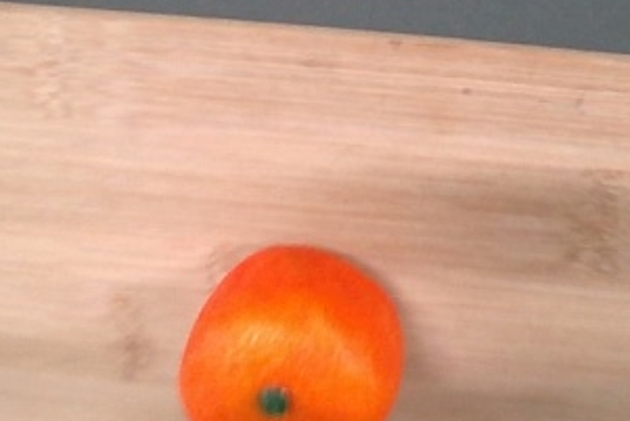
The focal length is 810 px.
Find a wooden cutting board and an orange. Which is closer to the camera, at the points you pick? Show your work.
Wooden cutting board: pixel (40, 181), depth ≈ 27.5 cm
Orange: pixel (296, 348), depth ≈ 22.5 cm
Comparison: 22.5 < 27.5
Closer to the camera: orange
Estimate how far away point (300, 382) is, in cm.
22.6
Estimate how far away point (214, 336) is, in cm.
23.1
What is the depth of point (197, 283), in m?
0.28
